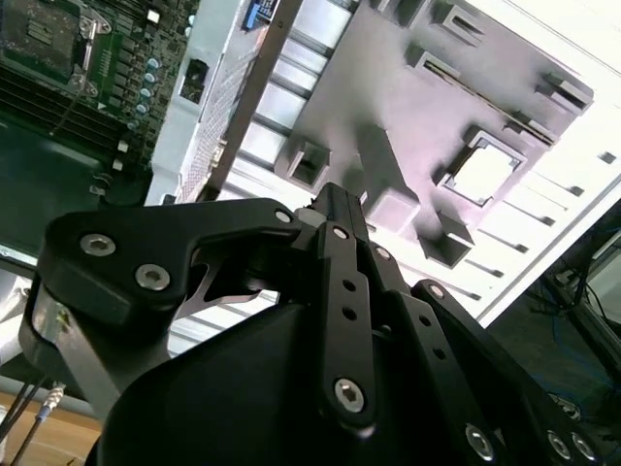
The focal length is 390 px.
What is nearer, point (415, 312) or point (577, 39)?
point (415, 312)

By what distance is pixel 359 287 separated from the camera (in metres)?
0.10

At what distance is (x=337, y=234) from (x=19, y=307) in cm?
50.9

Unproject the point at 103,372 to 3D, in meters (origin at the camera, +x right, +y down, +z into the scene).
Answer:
(-0.036, 0.025, 0.066)

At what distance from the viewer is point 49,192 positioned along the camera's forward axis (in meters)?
0.31

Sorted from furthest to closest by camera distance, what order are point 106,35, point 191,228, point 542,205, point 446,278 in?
point 446,278 > point 542,205 > point 106,35 > point 191,228

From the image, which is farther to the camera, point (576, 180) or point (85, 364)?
point (576, 180)

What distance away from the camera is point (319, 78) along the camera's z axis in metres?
0.34

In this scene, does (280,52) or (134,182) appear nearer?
(280,52)

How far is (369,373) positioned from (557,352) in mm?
2012

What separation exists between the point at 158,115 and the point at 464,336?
327mm

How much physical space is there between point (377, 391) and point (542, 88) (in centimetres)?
35.2

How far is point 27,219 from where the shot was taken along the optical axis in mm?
274

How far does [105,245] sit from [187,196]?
20.6cm

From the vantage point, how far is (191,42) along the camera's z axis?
0.17 m

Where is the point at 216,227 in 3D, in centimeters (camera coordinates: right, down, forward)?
(-2.3, -0.1, 9.6)

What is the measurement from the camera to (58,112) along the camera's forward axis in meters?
0.34

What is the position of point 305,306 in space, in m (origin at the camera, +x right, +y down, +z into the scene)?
(-0.001, 0.018, 0.091)

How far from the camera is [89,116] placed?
345 millimetres

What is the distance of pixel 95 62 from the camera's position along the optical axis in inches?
12.68

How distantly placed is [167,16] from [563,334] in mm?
1888

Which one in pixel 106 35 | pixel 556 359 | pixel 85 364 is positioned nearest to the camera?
pixel 85 364

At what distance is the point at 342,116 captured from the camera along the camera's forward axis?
1.158ft
